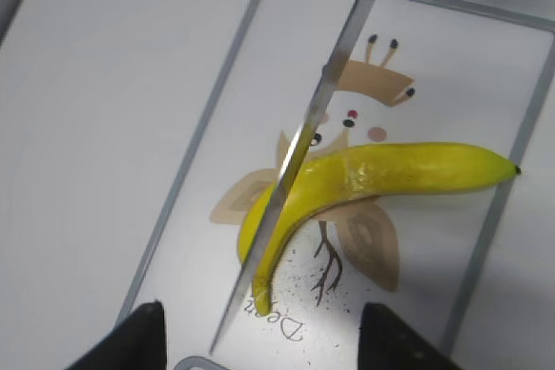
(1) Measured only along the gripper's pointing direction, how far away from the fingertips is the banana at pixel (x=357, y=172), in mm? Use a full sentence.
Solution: To be level with the banana at pixel (x=357, y=172), the gripper must still advance 188 mm.
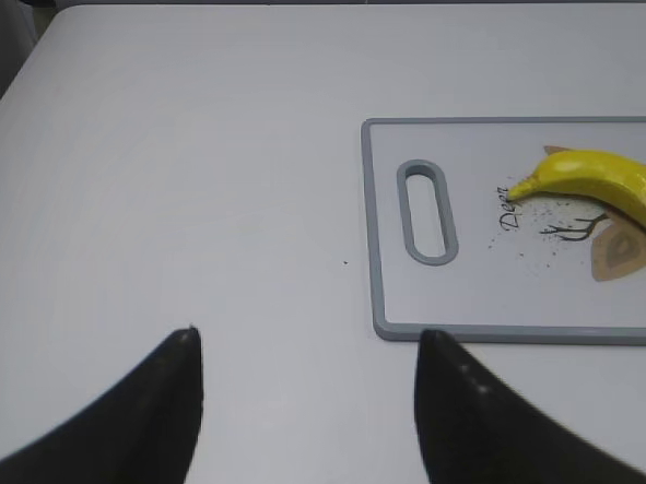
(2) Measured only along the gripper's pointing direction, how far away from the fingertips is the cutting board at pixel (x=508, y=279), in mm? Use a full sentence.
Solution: To be level with the cutting board at pixel (x=508, y=279), the gripper must still advance 252 mm.
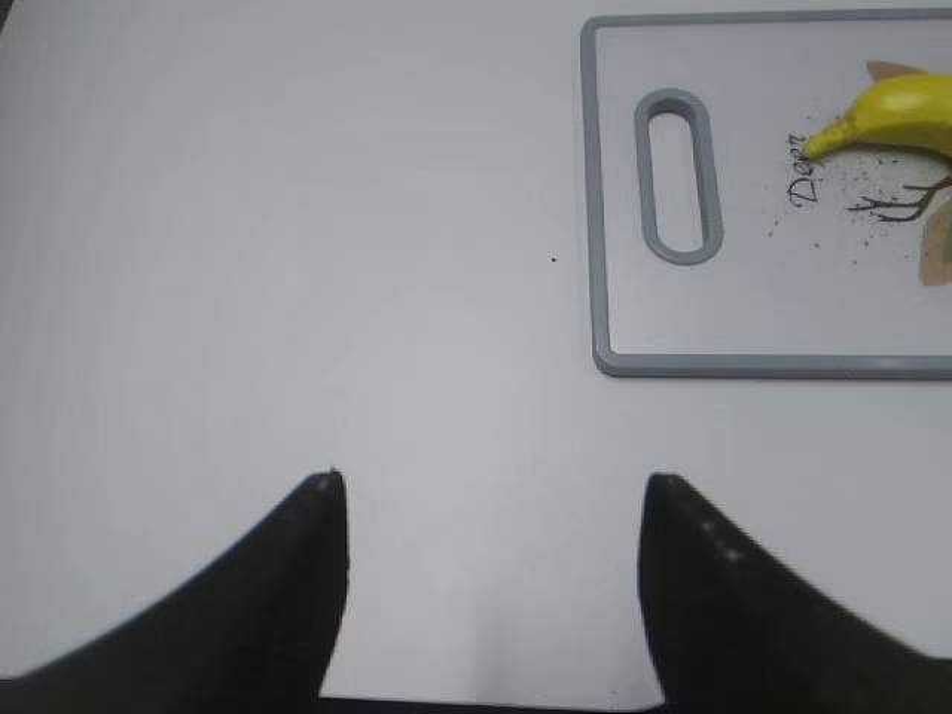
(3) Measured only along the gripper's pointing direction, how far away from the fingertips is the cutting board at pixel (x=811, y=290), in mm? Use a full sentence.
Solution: To be level with the cutting board at pixel (x=811, y=290), the gripper must still advance 244 mm.
